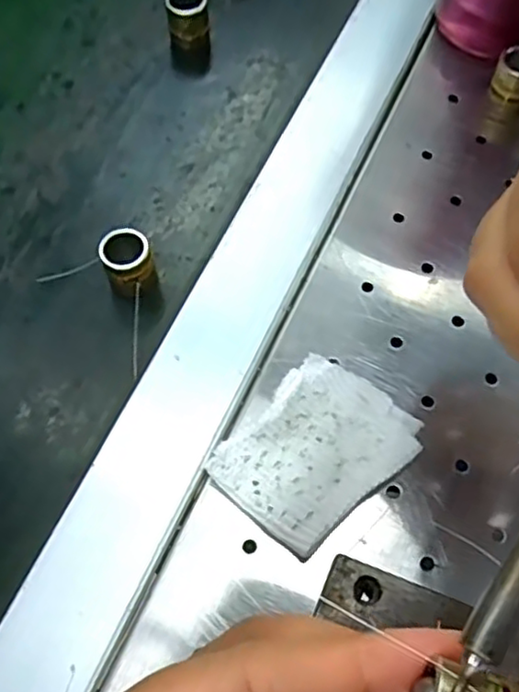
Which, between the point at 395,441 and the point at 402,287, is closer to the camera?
the point at 395,441

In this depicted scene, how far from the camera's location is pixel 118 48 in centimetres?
35.1

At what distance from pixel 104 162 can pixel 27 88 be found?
0.061 m

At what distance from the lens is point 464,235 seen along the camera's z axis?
0.945 ft

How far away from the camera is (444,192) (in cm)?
30.2

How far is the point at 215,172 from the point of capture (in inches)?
12.21

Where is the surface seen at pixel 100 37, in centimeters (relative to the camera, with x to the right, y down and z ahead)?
(-7.9, -15.3, 35.7)

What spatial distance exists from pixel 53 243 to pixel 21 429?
8.6cm

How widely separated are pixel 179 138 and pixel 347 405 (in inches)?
6.14

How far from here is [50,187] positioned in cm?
30.9

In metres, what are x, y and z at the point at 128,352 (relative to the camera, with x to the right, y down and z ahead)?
(-0.051, 0.003, 0.262)

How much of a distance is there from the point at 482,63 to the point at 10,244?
23.9cm

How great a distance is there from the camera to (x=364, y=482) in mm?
230

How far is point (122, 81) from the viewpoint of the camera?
341mm

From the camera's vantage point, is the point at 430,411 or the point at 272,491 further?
the point at 430,411

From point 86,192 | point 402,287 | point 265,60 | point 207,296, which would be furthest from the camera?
point 207,296

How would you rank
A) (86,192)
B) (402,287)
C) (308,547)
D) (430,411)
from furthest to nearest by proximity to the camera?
(86,192) → (402,287) → (430,411) → (308,547)

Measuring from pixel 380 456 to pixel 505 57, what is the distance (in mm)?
198

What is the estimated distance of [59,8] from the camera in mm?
368

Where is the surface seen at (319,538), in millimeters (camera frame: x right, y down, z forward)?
(20, 65, 220)

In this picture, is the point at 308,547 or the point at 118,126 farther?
the point at 118,126

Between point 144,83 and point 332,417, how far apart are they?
198mm

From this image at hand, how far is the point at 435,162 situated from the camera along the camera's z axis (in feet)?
1.011
